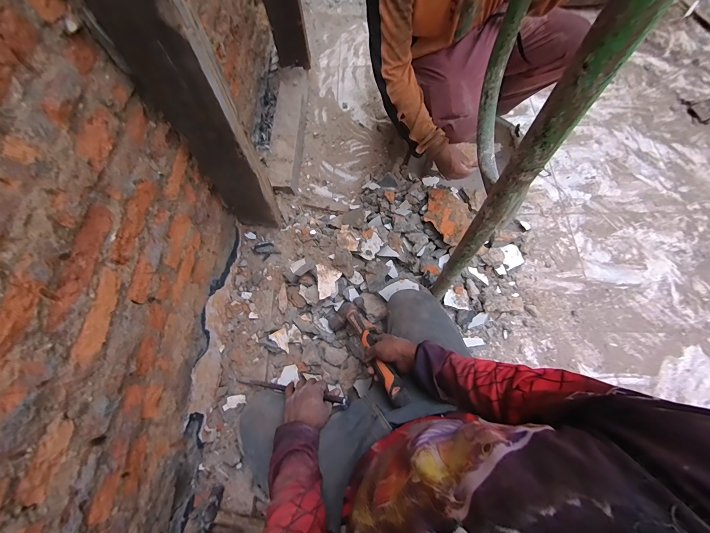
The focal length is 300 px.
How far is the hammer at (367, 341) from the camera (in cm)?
70.4
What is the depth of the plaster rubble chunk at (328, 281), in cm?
85.4
